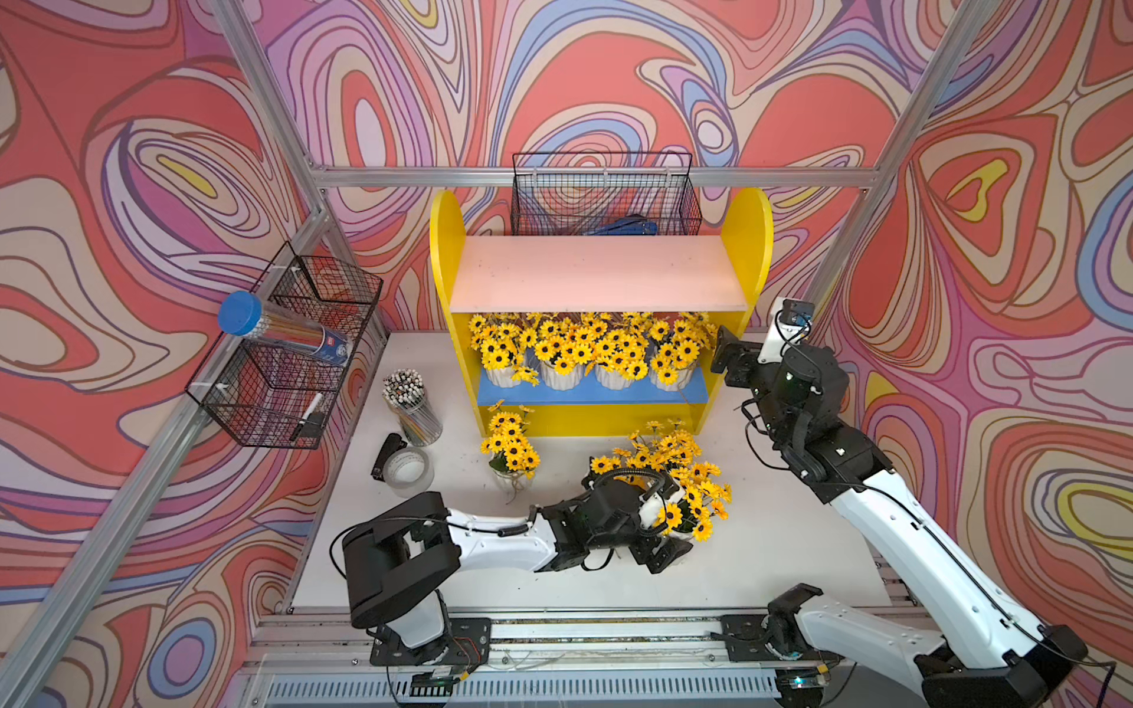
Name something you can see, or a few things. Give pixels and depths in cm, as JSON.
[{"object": "blue capped pencil tube", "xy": [246, 315], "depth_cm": 62.5}, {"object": "blue item in rear basket", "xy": [638, 225], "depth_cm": 89.6}]
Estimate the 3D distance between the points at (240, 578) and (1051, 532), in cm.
124.6
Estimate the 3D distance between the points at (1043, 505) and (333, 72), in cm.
132.5
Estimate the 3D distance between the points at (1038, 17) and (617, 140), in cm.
63.3
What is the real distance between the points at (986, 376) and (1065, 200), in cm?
26.3
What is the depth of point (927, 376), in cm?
80.3
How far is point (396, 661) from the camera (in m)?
0.725
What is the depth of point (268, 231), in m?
0.800
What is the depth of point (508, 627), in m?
0.770
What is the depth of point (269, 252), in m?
0.770
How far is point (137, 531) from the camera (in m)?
0.524
